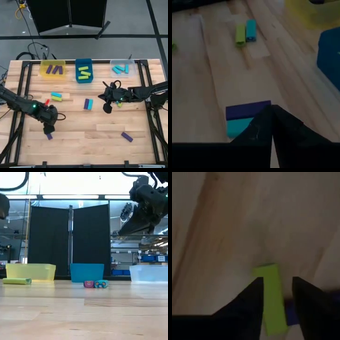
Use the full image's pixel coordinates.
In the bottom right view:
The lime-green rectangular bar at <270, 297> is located 0.05m from the end effector's fingertips.
